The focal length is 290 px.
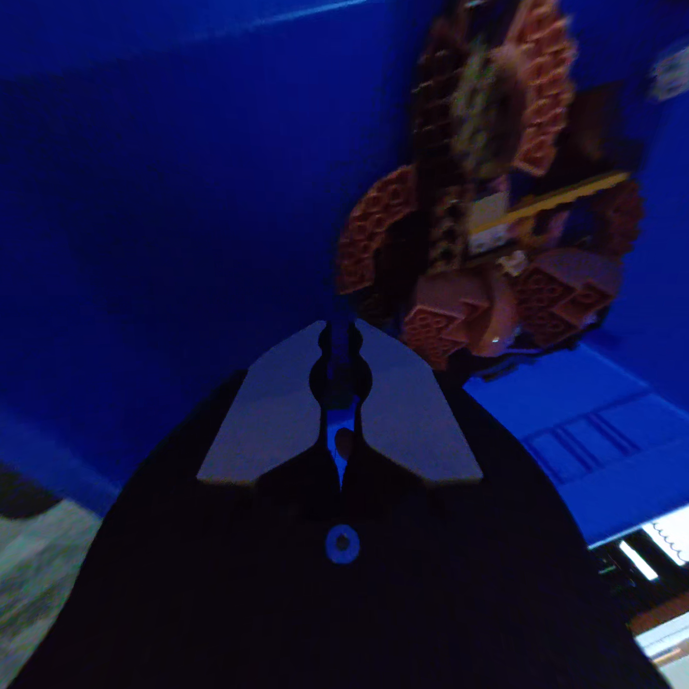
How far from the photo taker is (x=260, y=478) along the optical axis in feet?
0.206

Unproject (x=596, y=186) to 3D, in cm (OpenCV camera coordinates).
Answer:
(10.3, -6.5, 11.9)

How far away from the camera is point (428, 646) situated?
3.9 centimetres

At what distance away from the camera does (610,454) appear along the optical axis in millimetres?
153

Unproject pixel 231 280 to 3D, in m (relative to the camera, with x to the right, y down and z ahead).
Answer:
(-0.048, -0.027, 0.122)

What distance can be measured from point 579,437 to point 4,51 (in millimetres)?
266

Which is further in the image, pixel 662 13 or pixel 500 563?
pixel 662 13

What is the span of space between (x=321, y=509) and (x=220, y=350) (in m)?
0.093

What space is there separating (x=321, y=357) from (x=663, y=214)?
17.9 cm

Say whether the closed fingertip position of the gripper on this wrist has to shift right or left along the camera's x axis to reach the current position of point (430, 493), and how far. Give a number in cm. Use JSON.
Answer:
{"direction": "right", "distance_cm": 2.0}

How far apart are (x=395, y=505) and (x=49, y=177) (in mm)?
140

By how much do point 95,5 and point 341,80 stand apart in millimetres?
64

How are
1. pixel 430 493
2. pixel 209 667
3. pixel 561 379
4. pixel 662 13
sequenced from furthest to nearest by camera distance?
pixel 561 379 → pixel 662 13 → pixel 430 493 → pixel 209 667

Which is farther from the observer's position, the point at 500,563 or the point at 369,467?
the point at 369,467

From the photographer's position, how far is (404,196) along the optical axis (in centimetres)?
10.7

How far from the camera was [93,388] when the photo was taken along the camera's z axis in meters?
0.108

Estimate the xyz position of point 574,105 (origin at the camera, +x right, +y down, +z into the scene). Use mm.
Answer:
(85, -88, 107)

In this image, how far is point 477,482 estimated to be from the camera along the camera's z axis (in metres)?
0.063

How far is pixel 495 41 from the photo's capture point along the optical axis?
0.297ft

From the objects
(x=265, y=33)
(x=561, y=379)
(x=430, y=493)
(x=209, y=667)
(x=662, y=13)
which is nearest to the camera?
(x=209, y=667)

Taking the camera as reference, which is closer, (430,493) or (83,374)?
(430,493)

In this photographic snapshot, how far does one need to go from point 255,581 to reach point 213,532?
0.045 ft

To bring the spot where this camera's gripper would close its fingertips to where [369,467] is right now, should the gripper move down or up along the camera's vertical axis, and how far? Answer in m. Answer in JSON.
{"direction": "down", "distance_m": 0.040}

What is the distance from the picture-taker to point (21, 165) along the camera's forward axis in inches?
3.38

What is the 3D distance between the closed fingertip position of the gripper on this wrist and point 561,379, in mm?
152

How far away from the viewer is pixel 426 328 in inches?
5.22

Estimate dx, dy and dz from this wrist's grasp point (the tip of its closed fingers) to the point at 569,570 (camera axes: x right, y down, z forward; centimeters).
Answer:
(4.0, 4.9, -9.3)
